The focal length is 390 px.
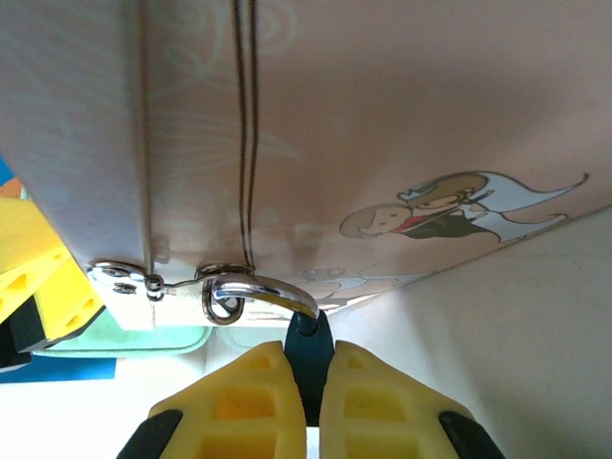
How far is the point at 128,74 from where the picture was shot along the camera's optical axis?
0.037 meters

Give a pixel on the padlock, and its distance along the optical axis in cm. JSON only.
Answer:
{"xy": [312, 329], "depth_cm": 9.3}

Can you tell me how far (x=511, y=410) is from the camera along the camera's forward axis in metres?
0.077

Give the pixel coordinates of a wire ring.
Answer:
(223, 310)

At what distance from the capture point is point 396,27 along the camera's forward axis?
3.4 centimetres

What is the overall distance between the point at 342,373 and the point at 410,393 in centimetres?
1.4

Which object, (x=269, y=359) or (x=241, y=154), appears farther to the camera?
(x=269, y=359)

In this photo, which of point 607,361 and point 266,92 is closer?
point 266,92

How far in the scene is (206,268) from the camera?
0.088m

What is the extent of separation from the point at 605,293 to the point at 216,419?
66 mm

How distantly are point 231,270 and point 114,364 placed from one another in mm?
598

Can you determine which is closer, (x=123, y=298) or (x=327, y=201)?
(x=327, y=201)

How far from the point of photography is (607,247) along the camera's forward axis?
0.064 m

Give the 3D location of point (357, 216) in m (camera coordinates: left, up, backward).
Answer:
(-0.009, 0.002, -0.067)

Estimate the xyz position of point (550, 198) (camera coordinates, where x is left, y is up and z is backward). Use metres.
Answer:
(-0.040, 0.005, -0.063)

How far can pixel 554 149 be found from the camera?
0.051 meters

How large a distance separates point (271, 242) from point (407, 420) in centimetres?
3.9

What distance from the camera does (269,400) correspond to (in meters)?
0.071

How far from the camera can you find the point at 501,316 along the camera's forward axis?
0.082m
